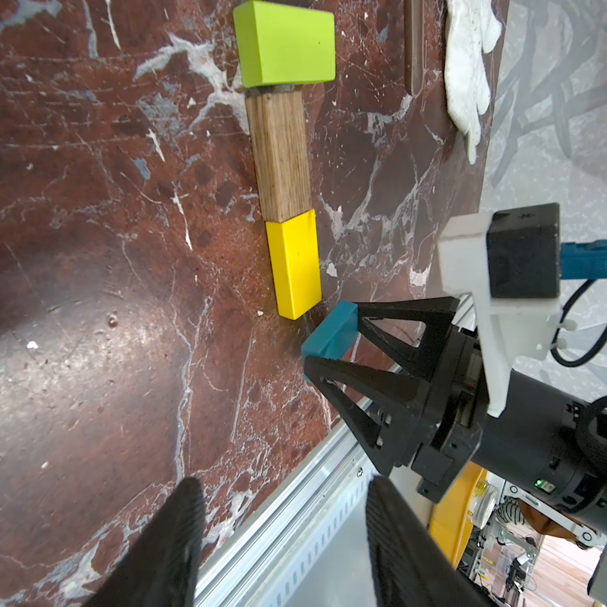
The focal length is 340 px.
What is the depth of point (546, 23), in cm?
48.4
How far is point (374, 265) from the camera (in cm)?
31.7
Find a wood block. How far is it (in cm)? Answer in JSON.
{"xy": [275, 110], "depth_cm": 17.1}
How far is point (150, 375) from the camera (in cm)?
16.8
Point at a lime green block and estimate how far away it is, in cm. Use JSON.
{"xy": [286, 36], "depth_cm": 16.6}
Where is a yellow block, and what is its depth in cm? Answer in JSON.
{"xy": [293, 239], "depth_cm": 20.2}
